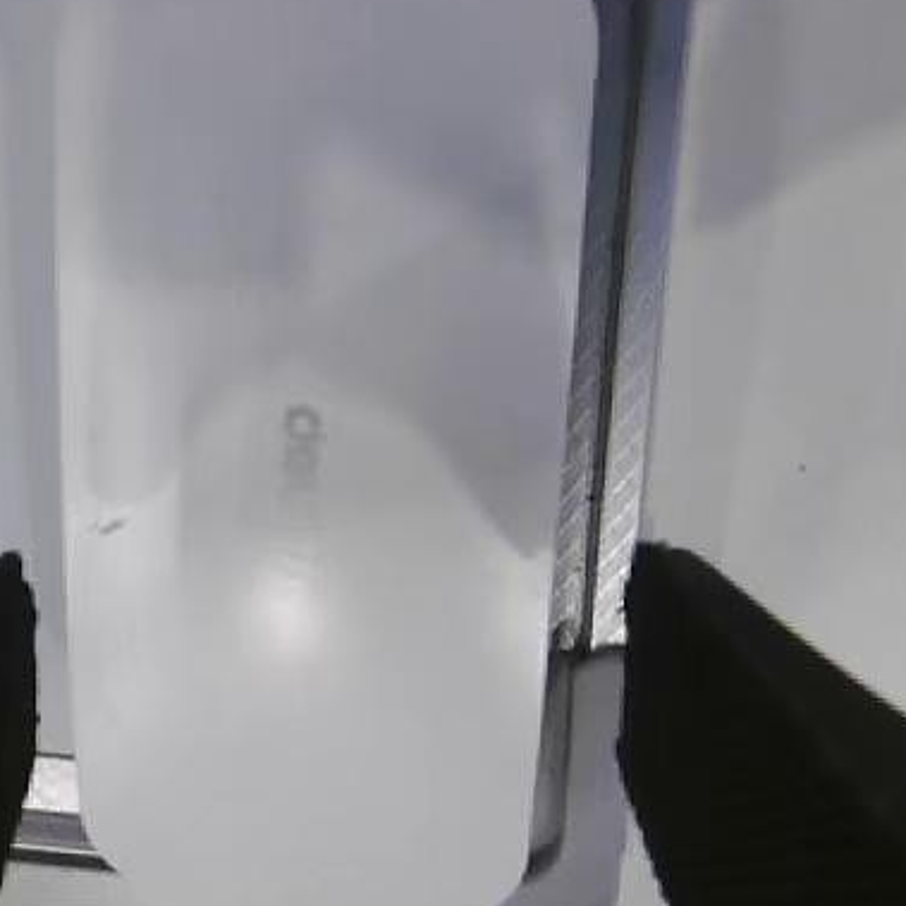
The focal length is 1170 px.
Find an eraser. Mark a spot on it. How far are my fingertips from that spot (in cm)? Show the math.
Where the fingertips would meet: at (321, 625), depth ~ 12.1 cm
Eraser: at (319, 400), depth ~ 15.0 cm
Forward = object depth - fingertip depth = 15.0 - 12.1 = 2.9 cm
Right of the fingertips ~ -0.1 cm
Down from the fingertips ~ -2.3 cm
Total distance = sqrt(forward**2 + right**2 + down**2) = sqrt(2.9**2 + (-0.1)**2 + (-2.3)**2) = 3.7 cm
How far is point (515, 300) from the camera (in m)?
0.144
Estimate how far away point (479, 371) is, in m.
0.146
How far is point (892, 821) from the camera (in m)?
0.073
